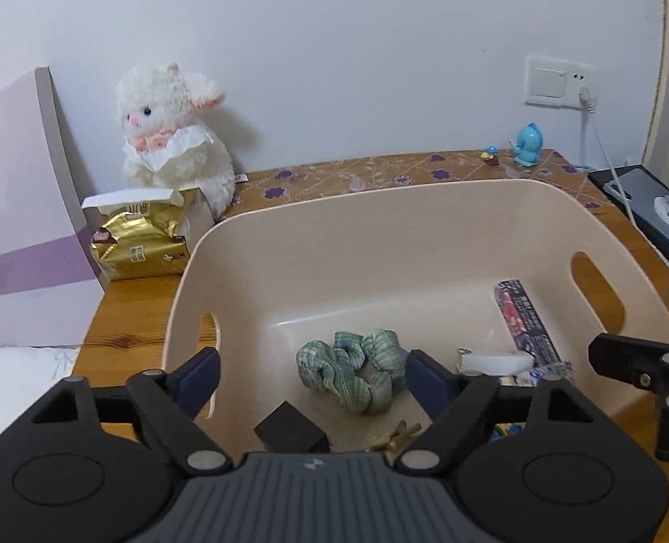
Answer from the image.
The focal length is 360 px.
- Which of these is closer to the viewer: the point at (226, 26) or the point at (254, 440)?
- the point at (254, 440)
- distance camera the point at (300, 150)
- 22.2 in
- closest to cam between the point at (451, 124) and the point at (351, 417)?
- the point at (351, 417)
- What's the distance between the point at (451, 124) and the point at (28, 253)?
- 31.1 in
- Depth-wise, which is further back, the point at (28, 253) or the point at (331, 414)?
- the point at (28, 253)
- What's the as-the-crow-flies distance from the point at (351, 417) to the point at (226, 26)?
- 20.1 in
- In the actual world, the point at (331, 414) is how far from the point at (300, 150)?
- 16.9 in
